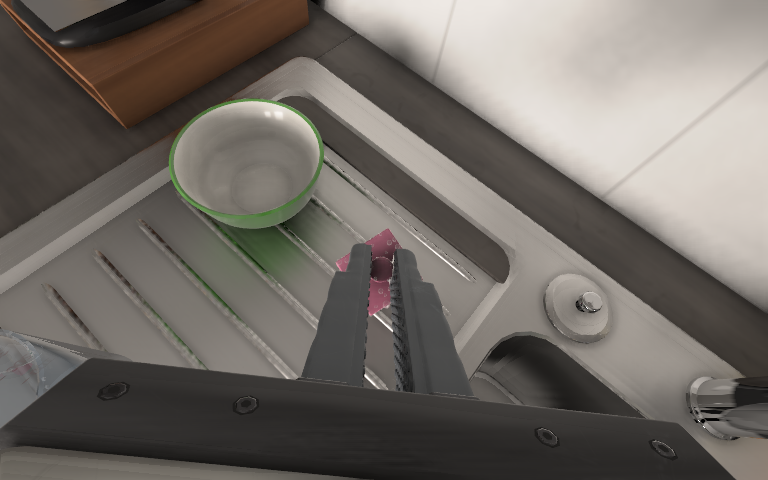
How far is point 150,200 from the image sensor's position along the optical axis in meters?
0.355

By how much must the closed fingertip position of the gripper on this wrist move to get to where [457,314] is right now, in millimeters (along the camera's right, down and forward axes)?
(72, 56, 129)

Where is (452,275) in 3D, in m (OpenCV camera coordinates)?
(0.069, 0.036, 0.353)

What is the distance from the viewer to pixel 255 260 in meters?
0.340

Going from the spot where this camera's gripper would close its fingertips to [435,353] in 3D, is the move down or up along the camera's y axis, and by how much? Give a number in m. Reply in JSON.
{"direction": "down", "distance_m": 0.020}

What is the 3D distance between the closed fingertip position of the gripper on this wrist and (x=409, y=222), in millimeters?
172

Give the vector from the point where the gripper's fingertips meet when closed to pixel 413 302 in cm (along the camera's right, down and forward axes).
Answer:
(1.3, 1.0, -6.8)

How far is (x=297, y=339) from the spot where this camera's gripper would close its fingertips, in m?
0.149

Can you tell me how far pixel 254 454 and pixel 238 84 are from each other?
1.503 ft

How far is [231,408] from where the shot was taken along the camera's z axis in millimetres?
65

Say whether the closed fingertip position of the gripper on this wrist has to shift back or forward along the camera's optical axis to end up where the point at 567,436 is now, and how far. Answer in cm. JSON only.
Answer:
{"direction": "back", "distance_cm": 13.7}

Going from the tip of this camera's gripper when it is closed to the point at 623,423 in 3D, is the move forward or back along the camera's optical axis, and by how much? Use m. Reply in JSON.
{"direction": "back", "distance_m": 0.132}

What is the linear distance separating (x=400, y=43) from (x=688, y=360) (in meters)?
0.467

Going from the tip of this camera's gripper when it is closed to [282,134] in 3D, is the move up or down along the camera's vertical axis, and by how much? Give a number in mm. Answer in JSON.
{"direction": "up", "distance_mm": 124}

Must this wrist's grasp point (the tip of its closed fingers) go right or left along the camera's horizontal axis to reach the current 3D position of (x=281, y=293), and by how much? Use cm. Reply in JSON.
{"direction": "left", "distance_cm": 9.3}

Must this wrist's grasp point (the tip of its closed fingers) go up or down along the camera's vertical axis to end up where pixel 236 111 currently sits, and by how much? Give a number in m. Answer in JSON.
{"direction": "up", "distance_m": 0.140}

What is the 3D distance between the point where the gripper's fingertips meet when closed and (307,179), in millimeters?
186

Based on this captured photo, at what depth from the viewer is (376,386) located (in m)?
0.302

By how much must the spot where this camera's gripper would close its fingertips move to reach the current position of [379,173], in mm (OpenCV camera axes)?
(-3, -89, 184)

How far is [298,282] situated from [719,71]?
380mm
